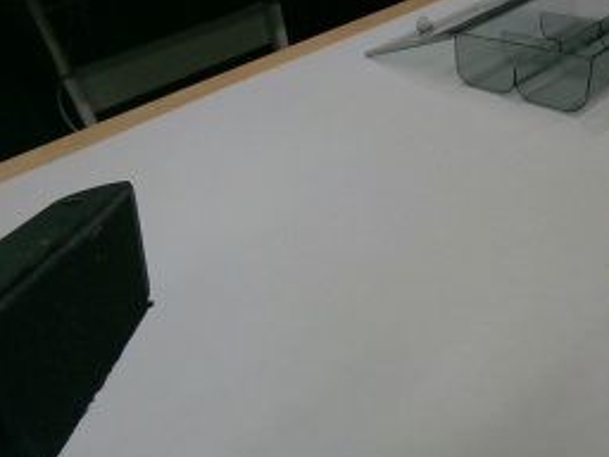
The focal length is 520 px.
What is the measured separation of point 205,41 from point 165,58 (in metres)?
0.146

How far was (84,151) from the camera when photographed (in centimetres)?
50.1

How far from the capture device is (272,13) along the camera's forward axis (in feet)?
5.854

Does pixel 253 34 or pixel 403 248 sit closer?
pixel 403 248

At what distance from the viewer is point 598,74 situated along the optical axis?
0.352 m

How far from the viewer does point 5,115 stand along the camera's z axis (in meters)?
1.784

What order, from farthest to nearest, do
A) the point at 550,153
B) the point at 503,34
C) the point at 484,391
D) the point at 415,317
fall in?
1. the point at 503,34
2. the point at 550,153
3. the point at 415,317
4. the point at 484,391

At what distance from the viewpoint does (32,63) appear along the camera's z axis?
5.695 ft

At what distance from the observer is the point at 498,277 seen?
260 millimetres

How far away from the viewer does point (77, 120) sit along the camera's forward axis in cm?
184.1

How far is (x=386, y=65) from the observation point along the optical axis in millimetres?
523

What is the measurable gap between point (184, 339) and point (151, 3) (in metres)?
1.714

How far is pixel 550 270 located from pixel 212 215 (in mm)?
221

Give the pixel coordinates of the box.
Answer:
(567, 41)

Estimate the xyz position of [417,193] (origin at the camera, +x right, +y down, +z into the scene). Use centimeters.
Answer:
(7.4, -2.2, 33.2)

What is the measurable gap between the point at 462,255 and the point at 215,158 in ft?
0.766

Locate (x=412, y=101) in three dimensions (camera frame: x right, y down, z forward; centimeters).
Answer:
(9.5, -11.1, 44.3)

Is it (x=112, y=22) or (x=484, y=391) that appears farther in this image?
(x=112, y=22)
